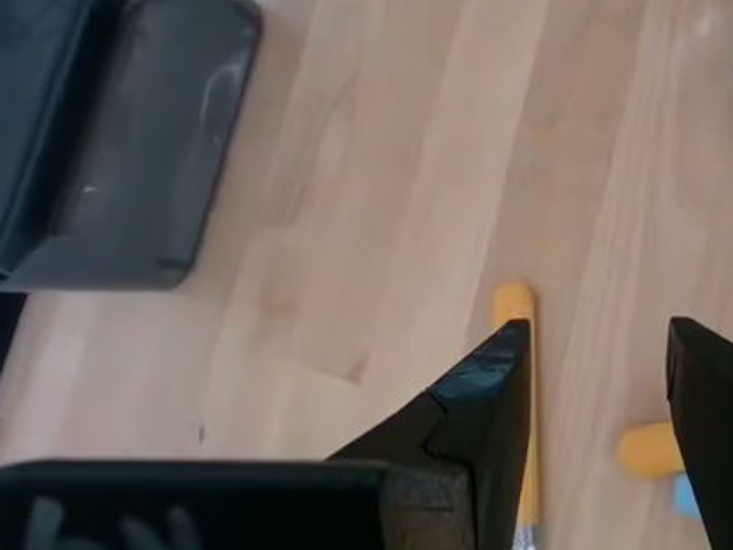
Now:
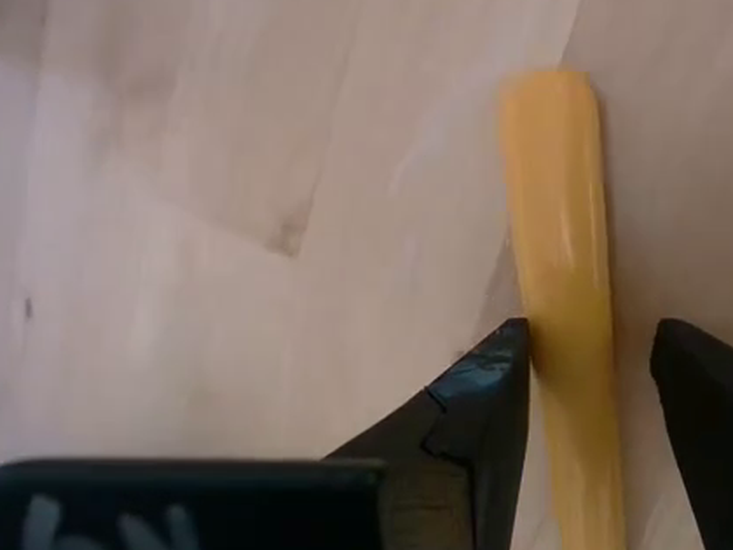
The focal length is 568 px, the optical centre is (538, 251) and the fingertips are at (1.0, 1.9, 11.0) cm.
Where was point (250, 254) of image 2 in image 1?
[334, 385]
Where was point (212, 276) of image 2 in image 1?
[312, 401]
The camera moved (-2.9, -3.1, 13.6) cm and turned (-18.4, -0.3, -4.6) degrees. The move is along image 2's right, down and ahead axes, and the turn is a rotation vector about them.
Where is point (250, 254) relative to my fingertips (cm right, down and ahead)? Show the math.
In image 1: (334, 385)
Lens distortion: small
Without the rotation = (334, 385) rotated by (18.4, 0.3, 4.6) degrees = (338, 184)
Shift in x = 338 - 250 = 88 px
Pixels from centre = 338 - 538 = -200 px
Depth = (focal length * move right - pixels from centre * move ahead) / shift = (568 * (-2.9) - (-200) * 13.6) / 88 = (-1647.2 - (-2720)) / 88 = 1072.8 / 88 = 12.2 cm
Right of the camera = (x - centre x) * depth / focal length = (250 - 538) * 12.2 / 568 = -6.2 cm
Down from the camera = (y - centre y) * depth / focal length = (254 - 251) * 12.2 / 568 = 0.1 cm
From the fingertips = (right, down, depth) - fingertips = (-6.2, 0.1, 12.2) - (1.0, 1.9, 11.0) = (-7.2, -1.8, 1.2) cm
Between the fingers? no
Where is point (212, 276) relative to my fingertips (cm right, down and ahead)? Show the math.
In image 1: (312, 401)
Lens distortion: small
Without the rotation = (312, 401) rotated by (18.4, 0.3, 4.6) degrees = (318, 197)
Shift in x = 318 - 212 = 106 px
Pixels from centre = 318 - 538 = -220 px
Depth = (focal length * move right - pixels from centre * move ahead) / shift = (568 * (-2.9) - (-220) * 13.6) / 106 = (-1647.2 - (-2992)) / 106 = 1344.8 / 106 = 12.7 cm
Right of the camera = (x - centre x) * depth / focal length = (212 - 538) * 12.7 / 568 = -7.3 cm
Down from the camera = (y - centre y) * depth / focal length = (276 - 251) * 12.7 / 568 = 0.6 cm
From the fingertips = (right, down, depth) - fingertips = (-7.3, 0.6, 12.7) - (1.0, 1.9, 11.0) = (-8.3, -1.3, 1.7) cm
Between the fingers? no
